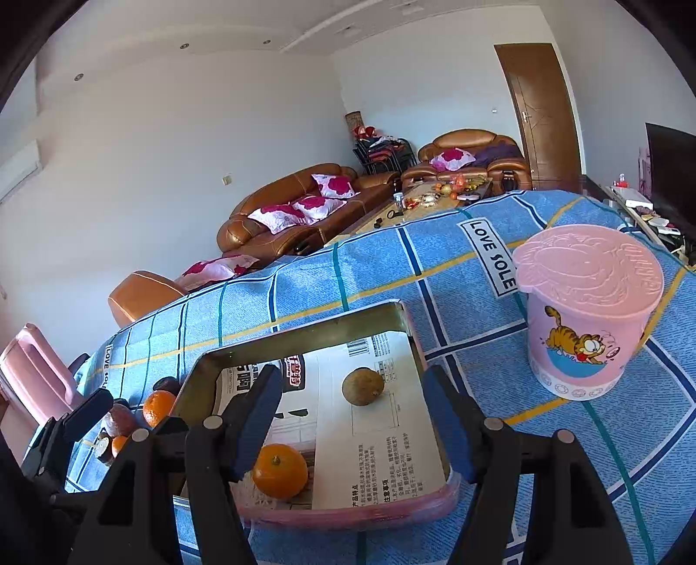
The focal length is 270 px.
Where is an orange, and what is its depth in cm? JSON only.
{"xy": [279, 473], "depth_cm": 12.5}
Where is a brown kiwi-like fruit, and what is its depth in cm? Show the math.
Position in the image: (363, 383)
Opposite edges: (349, 373), (375, 399)
Span in the image = √((375 - 349)² + (399 - 373)²) = 37 px
Real span ≈ 2.6 cm
Depth = focal length · real span / span in the image = 270 · 2.6 / 37 = 19.0 cm
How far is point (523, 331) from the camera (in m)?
0.188
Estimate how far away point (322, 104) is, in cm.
320.3
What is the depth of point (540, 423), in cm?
12.3
